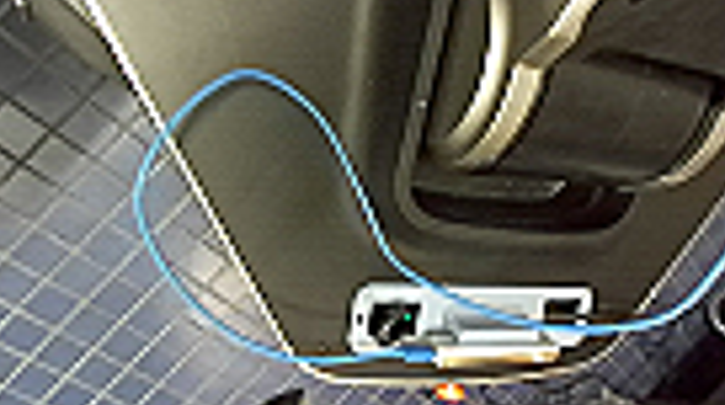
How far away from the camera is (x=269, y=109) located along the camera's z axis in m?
0.29

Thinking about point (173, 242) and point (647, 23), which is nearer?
point (647, 23)

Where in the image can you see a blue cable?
[199,98]

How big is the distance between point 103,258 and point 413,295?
1.478 ft

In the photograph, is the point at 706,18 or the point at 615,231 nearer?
the point at 706,18

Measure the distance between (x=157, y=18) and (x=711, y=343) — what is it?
4.469ft

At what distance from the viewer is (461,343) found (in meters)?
0.34

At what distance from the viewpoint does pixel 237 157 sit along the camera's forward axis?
29.2 centimetres

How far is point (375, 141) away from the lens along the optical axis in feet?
1.01

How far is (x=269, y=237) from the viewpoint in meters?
0.31

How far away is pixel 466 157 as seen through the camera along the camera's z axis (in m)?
0.27

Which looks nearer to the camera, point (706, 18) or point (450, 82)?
point (706, 18)

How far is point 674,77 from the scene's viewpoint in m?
0.27

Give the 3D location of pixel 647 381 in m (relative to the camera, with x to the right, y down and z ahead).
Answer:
(0.677, 0.424, 1.095)

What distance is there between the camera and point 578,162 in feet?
0.93

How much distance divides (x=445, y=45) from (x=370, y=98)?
0.06 metres

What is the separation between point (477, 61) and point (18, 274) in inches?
23.88

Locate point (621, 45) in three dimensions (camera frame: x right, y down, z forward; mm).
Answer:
(122, -74, 226)
